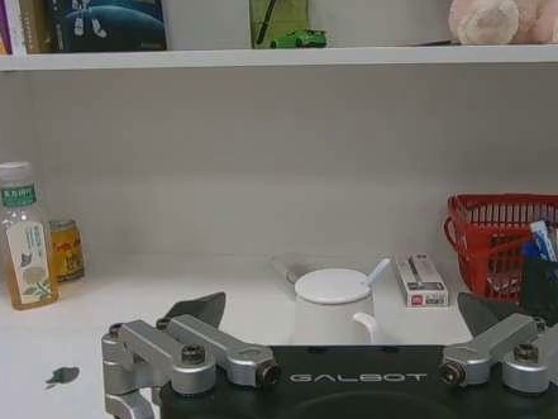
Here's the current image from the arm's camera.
- What is the Euclidean distance between the small can seen at column 68, row 257 and the mug seen at column 333, row 298? Give it in inches.
- 18.9 inches.
- Can you estimate how long the bottle seen at column 24, row 222 is? Give it in inches.
- 8.0 inches.
